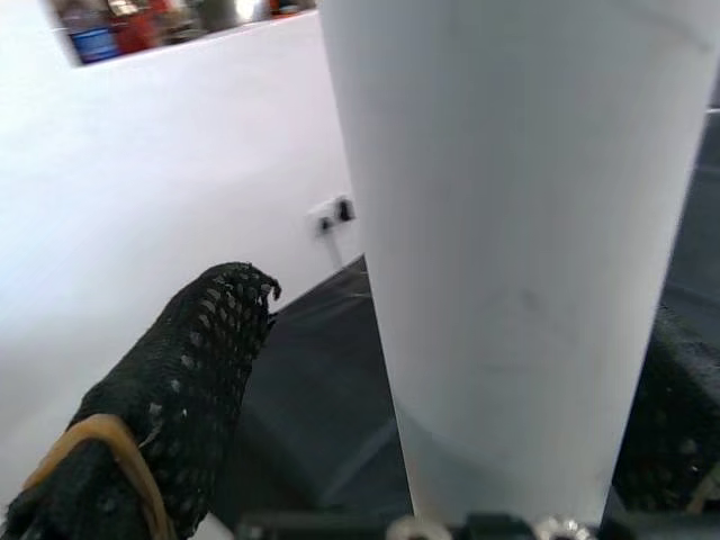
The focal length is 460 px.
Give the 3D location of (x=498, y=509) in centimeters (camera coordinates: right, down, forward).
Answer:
(2.1, 3.6, 6.8)

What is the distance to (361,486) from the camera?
10.38 inches

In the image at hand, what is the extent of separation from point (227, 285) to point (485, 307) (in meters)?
0.049

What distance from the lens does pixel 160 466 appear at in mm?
61

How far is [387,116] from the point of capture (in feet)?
0.167

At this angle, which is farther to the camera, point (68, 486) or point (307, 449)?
point (307, 449)

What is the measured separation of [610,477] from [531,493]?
0.013 meters

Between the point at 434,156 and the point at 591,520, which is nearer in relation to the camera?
the point at 434,156

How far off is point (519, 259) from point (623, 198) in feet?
0.040

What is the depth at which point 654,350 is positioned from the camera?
2.51 inches

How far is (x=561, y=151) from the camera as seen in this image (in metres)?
0.045

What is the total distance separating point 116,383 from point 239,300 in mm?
28

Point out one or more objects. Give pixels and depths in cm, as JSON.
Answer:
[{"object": "leg", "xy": [506, 249], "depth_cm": 5.1}]

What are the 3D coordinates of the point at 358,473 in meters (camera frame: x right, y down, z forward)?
(-0.001, 0.124, 0.271)

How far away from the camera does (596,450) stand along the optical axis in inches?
2.50

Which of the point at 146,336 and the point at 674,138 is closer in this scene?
the point at 674,138

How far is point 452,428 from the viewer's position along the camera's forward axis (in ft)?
0.209

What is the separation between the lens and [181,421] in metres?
0.064
